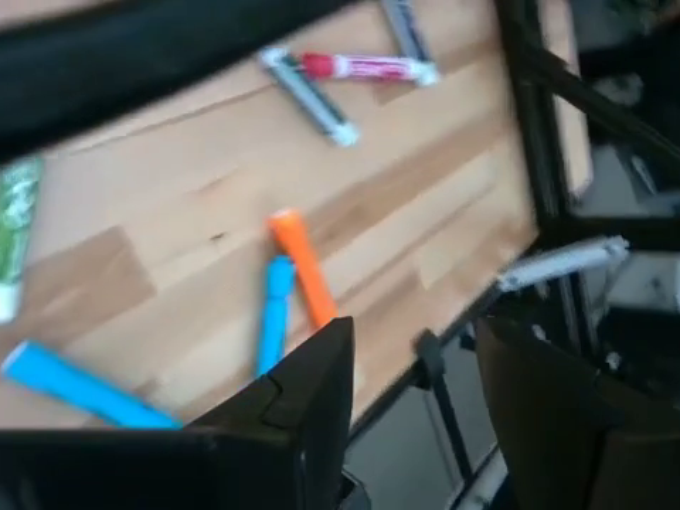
The actual distance between the spot at pixel <98, 421> and the spot at pixel <340, 228> is close to 8.2 inches.
From where the picture was taken, the spot at pixel <206, 89> is about 11.7 inches away.
The z-distance from the camera to the spot at pixel <98, 421> is 10.6 inches.
The z-distance from the camera to the spot at pixel <335, 78> is 14.1 inches.
The z-distance from the camera to the spot at pixel <592, 115> is 18.4 inches.
In this image, the depth of the spot at pixel <340, 228> is roughly 14.7 inches.
A string stretched from the spot at pixel <595, 101> to the spot at pixel <441, 432> would measure 15.2 inches.
